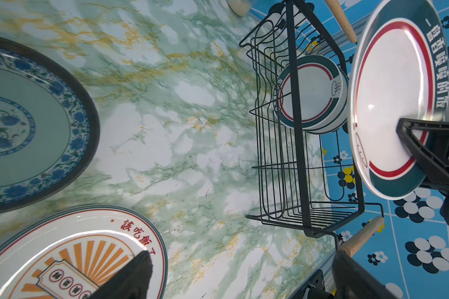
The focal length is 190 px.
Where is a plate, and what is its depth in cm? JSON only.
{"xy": [31, 118], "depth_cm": 18.6}
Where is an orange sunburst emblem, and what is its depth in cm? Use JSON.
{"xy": [70, 272], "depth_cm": 20.9}
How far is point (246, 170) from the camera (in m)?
0.43
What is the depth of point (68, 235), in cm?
21.0
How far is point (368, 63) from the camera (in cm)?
17.6
